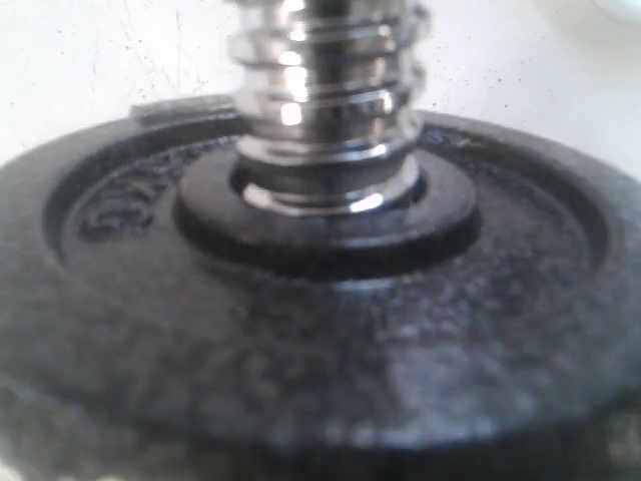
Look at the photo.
Input: What's the distance to the spot at pixel [480, 46] from the camera position in inches?
Output: Roughly 6.5 in.
Input: So how far away from us is the spot at pixel [520, 50] in this picture in inches?
Output: Depth: 6.7 in.
Input: How far away from the viewer does the spot at pixel [524, 35] sit in inches?
Output: Its depth is about 6.7 in.
Input: What's the distance from my viewpoint to the spot at pixel [428, 99] in inches?
Output: Looks like 6.5 in.
Input: depth check: the spot at pixel [626, 159] vs the spot at pixel [207, 33], which is farther
Output: It would be the spot at pixel [626, 159].
Input: Please tell me the depth of the spot at pixel [441, 59] as seen from the camera. [inches]
Output: Roughly 6.5 in from the viewpoint.
